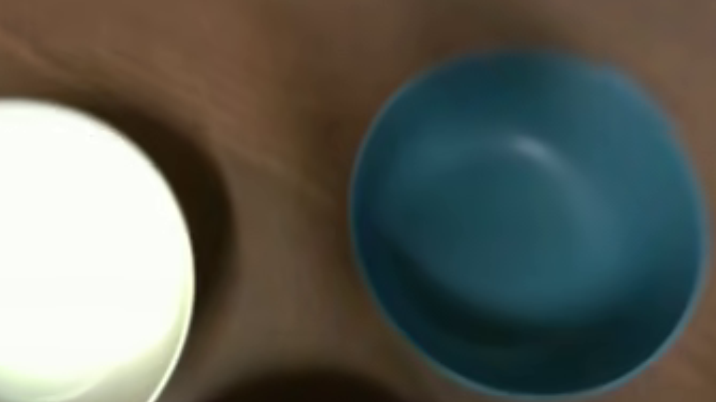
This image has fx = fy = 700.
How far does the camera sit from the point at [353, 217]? around 12.7 inches
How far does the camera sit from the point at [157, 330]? around 13.4 inches
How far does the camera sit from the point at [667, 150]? around 13.5 inches
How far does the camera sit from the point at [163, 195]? around 12.5 inches
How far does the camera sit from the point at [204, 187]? around 14.8 inches
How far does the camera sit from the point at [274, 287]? around 14.3 inches
